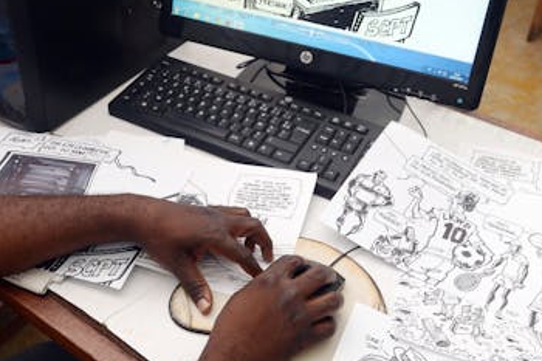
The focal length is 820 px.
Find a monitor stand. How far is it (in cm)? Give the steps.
Position in the image: (324, 92)
Opposite edges: (242, 70), (401, 113)
Span in the image = sqrt((401 - 242)^2 + (113 - 70)^2) = 165 px
Actual span: about 22.5 cm
Depth = focal length * actual span / span in the image = 820 * 22.5 / 165 = 111.8 cm
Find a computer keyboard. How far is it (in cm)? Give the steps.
Position in the image: (246, 123)
Opposite edges: (126, 89), (361, 154)
Span in the image = sqrt((361 - 126)^2 + (154 - 89)^2) = 244 px
Actual span: about 30.6 cm
Depth = focal length * actual span / span in the image = 820 * 30.6 / 244 = 102.8 cm
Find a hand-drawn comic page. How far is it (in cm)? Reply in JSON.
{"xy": [465, 250], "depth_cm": 88.8}
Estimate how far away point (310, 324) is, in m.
0.792
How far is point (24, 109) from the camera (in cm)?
101.0
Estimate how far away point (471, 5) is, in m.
0.947
